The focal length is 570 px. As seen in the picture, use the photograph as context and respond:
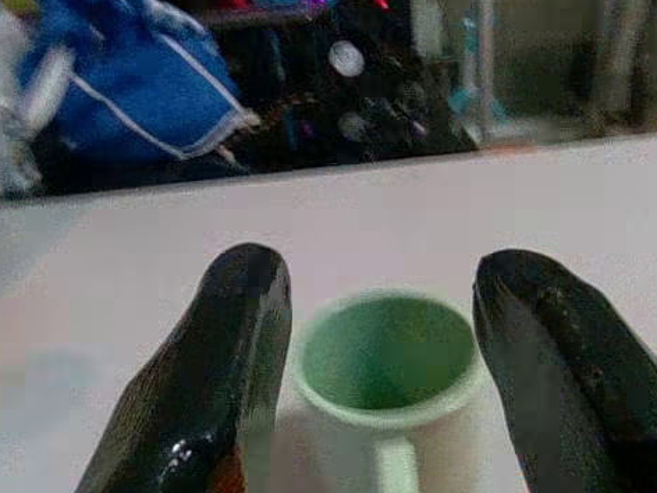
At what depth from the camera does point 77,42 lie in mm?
692

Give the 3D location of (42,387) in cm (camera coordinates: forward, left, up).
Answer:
(35.8, 18.0, -8.9)

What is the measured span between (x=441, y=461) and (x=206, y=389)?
0.185m

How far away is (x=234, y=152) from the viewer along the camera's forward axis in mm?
733

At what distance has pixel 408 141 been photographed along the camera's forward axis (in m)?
0.795

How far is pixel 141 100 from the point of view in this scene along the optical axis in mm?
701

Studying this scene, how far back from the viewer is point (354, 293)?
403 millimetres

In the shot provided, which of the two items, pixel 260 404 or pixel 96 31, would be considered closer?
pixel 260 404

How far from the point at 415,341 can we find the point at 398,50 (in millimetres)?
751

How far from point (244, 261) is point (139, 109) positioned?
675mm

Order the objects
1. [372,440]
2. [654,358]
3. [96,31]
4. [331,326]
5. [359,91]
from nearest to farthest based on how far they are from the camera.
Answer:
1. [654,358]
2. [372,440]
3. [331,326]
4. [96,31]
5. [359,91]

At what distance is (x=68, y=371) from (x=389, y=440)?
249 millimetres

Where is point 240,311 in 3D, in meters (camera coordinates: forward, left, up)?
(0.073, 0.011, -0.008)

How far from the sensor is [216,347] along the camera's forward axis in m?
0.067

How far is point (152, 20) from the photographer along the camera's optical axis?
730 mm

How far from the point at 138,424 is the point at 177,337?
0.50 inches

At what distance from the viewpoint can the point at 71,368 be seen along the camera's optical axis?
0.372 m

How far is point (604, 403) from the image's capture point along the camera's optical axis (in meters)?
0.062

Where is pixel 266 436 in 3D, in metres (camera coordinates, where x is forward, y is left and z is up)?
(0.075, 0.008, -0.025)

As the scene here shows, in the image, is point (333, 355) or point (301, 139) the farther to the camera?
point (301, 139)

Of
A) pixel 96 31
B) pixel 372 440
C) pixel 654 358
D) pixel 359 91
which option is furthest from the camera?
pixel 359 91

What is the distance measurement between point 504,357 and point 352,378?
0.192 metres

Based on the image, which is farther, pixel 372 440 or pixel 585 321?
pixel 372 440
